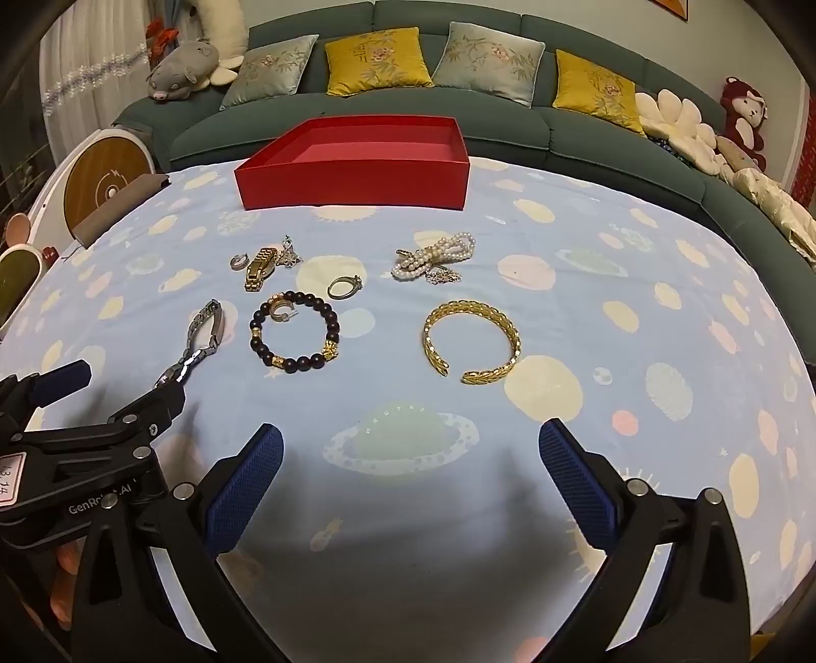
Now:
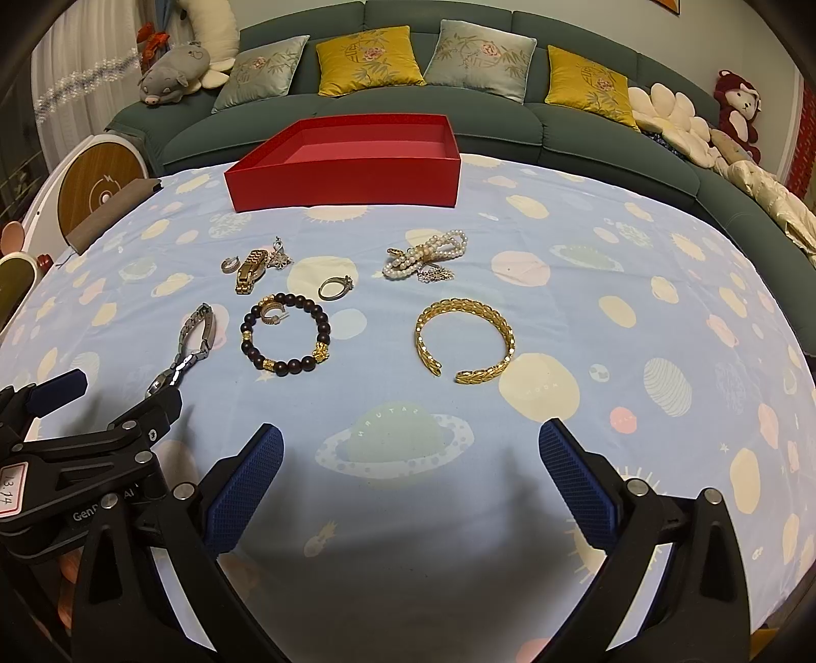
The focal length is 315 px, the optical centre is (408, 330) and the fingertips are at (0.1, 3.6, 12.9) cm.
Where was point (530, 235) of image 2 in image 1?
[536, 239]
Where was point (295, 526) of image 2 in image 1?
[298, 522]
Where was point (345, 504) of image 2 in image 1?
[352, 502]
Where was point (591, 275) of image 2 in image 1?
[596, 280]
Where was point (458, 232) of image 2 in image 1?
[466, 234]
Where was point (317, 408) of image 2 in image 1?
[326, 405]
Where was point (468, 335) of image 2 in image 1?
[475, 336]
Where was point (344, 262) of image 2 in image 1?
[353, 261]
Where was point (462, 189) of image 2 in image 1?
[470, 192]
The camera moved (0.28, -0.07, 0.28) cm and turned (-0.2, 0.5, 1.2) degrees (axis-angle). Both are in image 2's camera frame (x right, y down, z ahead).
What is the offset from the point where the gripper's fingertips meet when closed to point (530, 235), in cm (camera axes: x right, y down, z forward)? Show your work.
Same point in image 1: (536, 239)
Lens distortion: small
With the camera's turn undone = (536, 239) rotated by (0.2, -0.5, -1.2) degrees = (531, 235)
Disparity in x = 531 - 530 = 1 px, too small to triangulate
Estimated depth ≈ 25.7 cm
Right of the camera ≈ 10.9 cm
Down from the camera ≈ -8.5 cm
From the fingertips = (right, down, depth) - fingertips = (10.9, -8.5, 25.7) - (0.1, 3.6, 12.9) = (10.8, -12.1, 12.8) cm
Between the fingers? no
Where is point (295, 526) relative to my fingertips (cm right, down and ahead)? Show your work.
Same point in image 1: (298, 522)
Lens distortion: too large to triangulate
Estimated depth ≈ 11.2 cm
Right of the camera ≈ -5.0 cm
Down from the camera ≈ 8.6 cm
From the fingertips = (right, down, depth) - fingertips = (-5.0, 8.6, 11.2) - (0.1, 3.6, 12.9) = (-5.1, 5.0, -1.7) cm
Between the fingers? no
